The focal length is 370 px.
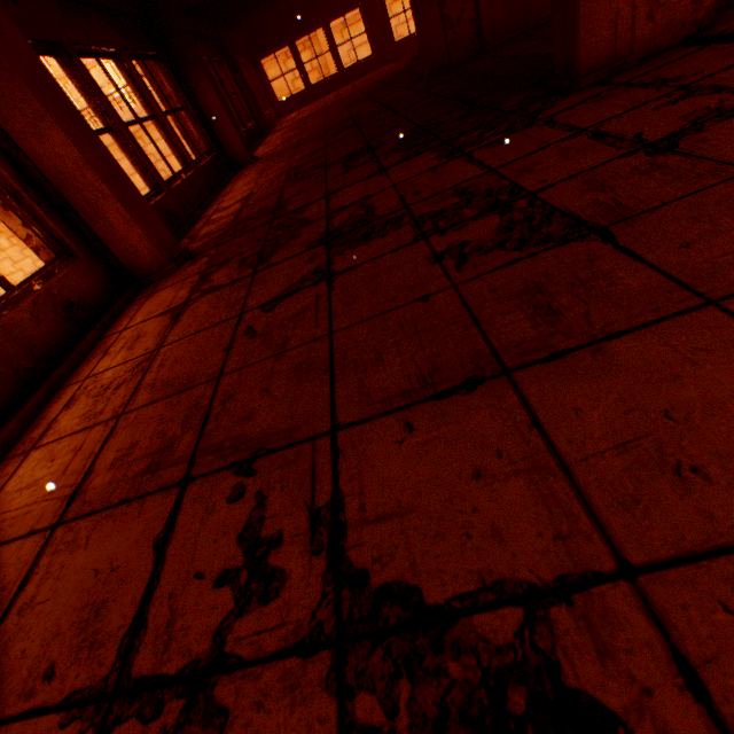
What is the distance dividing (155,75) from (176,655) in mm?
8518

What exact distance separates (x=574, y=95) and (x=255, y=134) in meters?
9.95

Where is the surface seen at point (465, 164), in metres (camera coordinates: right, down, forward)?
(0.68, -1.40, 2.54)

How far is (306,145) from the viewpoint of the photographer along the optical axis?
6.43 meters

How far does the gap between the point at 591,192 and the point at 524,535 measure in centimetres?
159

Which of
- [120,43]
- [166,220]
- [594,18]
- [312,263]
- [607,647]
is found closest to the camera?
[607,647]

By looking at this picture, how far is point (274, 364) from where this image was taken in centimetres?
159

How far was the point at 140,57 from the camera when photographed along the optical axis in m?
5.44

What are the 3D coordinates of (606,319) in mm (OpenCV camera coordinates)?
(704, -140, 1081)

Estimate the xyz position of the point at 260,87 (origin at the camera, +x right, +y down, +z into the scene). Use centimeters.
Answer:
(-410, -1079, 1418)

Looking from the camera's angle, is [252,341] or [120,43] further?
[120,43]

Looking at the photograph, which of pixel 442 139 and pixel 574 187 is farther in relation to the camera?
pixel 442 139

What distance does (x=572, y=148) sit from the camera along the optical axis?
6.75ft

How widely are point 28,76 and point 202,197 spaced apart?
3163mm

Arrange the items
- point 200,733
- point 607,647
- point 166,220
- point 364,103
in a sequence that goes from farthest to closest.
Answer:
point 364,103 → point 166,220 → point 200,733 → point 607,647

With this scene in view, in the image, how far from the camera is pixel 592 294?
1.18 meters

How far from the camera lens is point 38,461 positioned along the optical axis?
1.76 m

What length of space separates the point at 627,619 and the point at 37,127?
4.10m

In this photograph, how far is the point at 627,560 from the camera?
66cm

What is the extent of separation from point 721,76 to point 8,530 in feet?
13.3

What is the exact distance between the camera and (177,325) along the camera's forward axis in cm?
239

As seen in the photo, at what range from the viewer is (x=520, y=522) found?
77cm

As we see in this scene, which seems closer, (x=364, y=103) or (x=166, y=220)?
(x=166, y=220)
